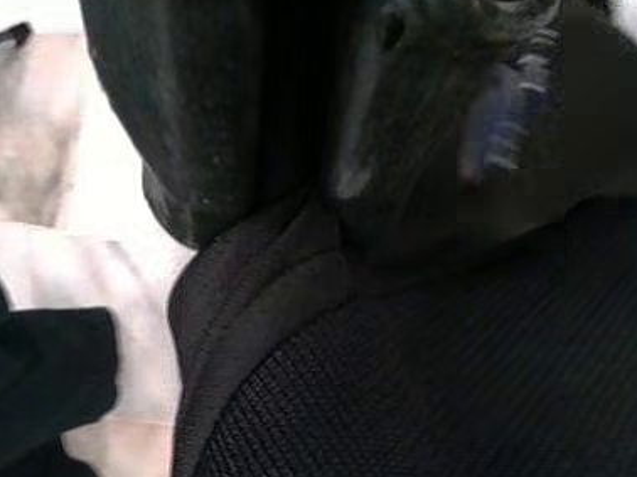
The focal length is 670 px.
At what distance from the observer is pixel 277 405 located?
7.0 centimetres

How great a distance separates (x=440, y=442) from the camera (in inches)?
2.93

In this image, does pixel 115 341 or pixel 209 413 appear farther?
pixel 115 341

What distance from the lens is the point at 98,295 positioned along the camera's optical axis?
1033 millimetres

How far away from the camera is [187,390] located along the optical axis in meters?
0.08

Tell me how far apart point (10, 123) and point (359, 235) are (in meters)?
1.11

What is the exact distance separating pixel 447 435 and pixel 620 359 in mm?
30

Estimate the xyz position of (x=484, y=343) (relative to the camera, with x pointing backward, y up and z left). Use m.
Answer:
(-0.088, -0.014, -0.021)

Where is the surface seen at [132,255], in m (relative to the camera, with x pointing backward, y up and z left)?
(-0.994, -0.025, 0.280)

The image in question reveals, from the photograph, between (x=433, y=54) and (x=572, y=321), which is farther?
(x=572, y=321)

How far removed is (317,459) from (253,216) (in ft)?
0.10

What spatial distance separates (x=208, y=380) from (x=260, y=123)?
2.9 cm

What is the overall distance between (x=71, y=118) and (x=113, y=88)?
102.1 centimetres

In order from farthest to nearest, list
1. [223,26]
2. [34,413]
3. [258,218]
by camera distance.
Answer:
1. [34,413]
2. [258,218]
3. [223,26]

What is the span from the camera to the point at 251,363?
72 millimetres

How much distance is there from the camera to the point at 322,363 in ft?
0.24

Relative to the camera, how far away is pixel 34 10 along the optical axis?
1.01 meters

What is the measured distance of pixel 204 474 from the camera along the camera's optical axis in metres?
0.07

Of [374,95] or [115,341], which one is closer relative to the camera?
[374,95]

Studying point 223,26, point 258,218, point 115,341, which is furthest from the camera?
point 115,341

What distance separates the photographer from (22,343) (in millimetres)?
764

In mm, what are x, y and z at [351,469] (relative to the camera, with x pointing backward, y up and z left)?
(-67, -23, -3)
